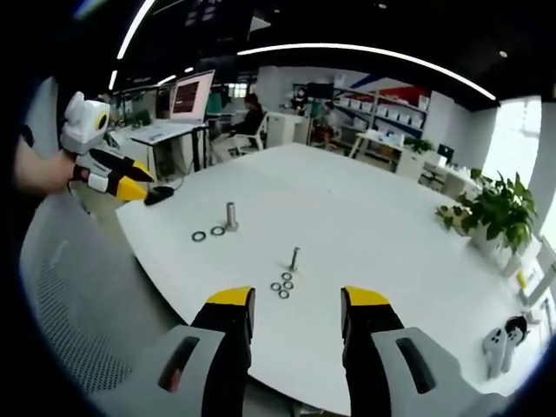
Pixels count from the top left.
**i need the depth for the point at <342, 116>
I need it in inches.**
188.0 in

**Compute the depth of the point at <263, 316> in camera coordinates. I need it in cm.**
24.9 cm

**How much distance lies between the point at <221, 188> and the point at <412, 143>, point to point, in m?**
3.351 m

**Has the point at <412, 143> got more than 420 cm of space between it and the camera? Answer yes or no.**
no

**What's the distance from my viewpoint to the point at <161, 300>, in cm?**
23.0 cm

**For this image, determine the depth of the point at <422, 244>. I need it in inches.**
17.5 in

